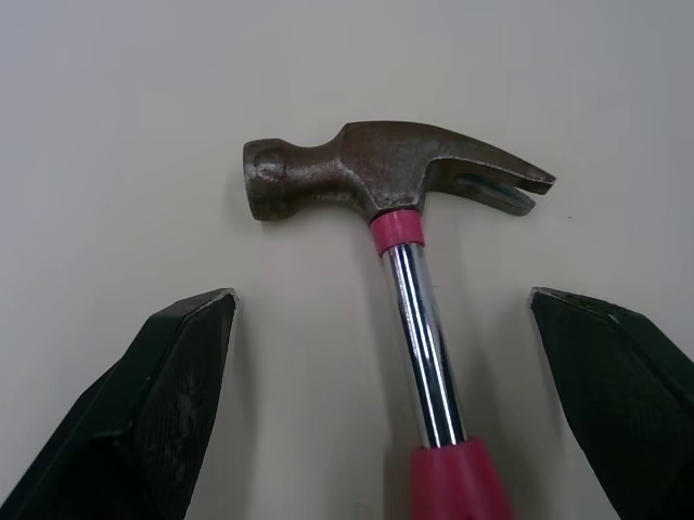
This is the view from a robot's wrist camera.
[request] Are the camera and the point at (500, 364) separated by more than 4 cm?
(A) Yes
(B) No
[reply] (A)
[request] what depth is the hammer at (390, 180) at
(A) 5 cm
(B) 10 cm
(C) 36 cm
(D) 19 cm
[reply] (B)
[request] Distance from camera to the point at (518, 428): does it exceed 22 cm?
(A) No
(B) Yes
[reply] (A)
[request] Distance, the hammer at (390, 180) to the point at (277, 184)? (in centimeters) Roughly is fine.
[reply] 3 cm
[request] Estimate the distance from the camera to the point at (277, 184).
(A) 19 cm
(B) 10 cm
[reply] (B)
